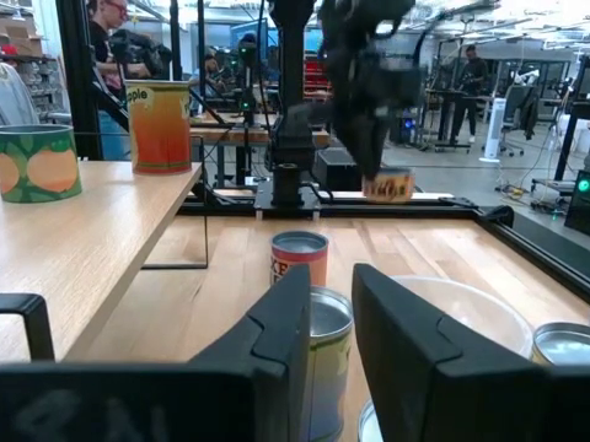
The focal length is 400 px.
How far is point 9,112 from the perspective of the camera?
1377 millimetres

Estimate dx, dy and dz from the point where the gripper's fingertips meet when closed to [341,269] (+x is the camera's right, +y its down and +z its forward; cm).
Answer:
(5.4, 5.0, 45.7)

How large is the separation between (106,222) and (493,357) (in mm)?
292

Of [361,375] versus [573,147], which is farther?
[573,147]

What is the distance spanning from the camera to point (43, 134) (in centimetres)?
32.4

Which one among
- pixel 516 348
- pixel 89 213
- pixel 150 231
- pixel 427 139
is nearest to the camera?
pixel 150 231

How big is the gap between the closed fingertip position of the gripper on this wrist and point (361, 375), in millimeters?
287

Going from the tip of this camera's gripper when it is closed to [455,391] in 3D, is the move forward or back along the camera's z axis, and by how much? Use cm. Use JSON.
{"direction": "back", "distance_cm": 5.4}

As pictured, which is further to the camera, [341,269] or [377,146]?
[341,269]

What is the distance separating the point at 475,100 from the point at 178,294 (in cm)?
510.6

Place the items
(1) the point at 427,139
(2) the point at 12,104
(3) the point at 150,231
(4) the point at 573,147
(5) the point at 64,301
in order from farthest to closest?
(1) the point at 427,139 → (4) the point at 573,147 → (2) the point at 12,104 → (3) the point at 150,231 → (5) the point at 64,301

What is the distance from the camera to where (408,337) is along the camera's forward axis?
70 millimetres

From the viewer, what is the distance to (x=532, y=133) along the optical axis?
466.8 centimetres

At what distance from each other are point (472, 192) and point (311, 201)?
11.051 feet

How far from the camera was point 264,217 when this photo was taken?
29.83 inches

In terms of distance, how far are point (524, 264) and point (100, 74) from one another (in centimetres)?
76.7

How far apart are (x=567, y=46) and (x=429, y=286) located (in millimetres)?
5207

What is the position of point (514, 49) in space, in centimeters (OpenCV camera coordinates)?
(248.9, -194.5, 450.2)

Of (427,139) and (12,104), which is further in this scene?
(427,139)

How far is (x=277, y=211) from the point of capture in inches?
29.59

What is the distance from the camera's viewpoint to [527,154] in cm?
468.6

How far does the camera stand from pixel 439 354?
6.2cm

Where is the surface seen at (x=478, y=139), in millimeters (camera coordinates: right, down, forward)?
(2252, -1002, 4889)

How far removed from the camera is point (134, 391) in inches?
1.36

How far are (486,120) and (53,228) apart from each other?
5.318 meters

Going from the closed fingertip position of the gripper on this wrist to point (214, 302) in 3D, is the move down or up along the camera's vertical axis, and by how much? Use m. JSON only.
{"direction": "down", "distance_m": 0.078}

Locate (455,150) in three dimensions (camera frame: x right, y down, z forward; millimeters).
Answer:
(2000, -881, 4984)
